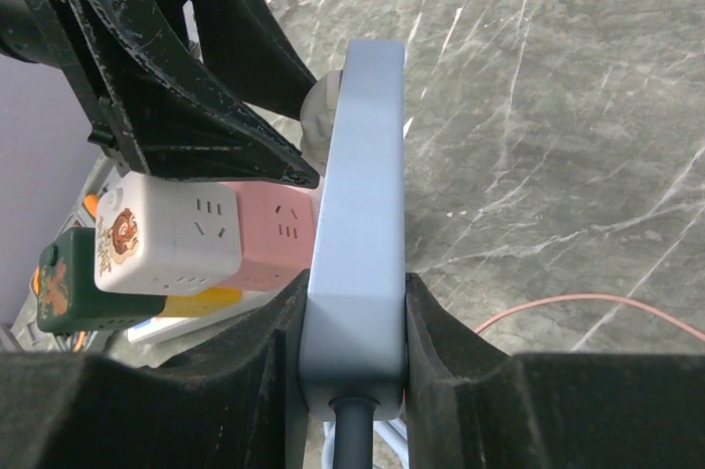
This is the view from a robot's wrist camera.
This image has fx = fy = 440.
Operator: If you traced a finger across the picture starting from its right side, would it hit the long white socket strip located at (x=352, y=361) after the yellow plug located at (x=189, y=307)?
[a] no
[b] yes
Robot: a
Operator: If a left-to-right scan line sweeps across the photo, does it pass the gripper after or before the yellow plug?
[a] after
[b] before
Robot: a
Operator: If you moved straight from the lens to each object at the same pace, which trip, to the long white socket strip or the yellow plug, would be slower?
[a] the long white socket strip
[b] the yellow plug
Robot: b
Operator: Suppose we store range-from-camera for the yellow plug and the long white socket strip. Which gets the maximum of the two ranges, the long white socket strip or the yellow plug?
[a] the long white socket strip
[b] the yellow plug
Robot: b
